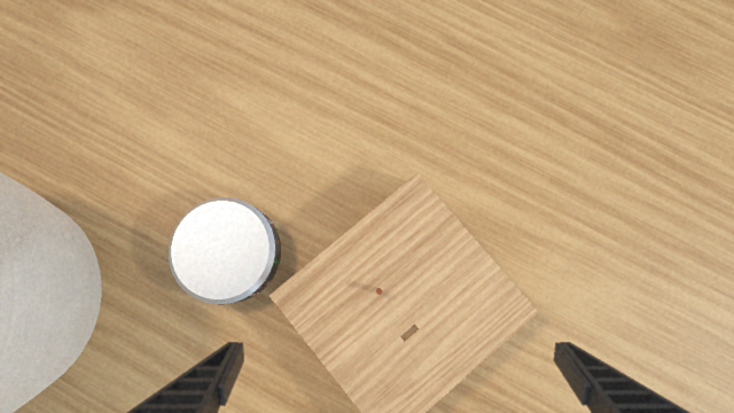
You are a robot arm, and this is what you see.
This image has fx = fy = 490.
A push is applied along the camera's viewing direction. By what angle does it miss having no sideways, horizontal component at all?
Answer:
8°
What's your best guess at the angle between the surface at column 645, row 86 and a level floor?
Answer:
0°
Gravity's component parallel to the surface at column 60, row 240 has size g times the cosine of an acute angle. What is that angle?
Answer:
10°
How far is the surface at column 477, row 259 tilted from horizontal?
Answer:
0°
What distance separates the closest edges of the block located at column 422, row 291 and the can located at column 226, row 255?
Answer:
1.1 cm
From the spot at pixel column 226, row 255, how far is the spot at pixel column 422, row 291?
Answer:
15.5 cm
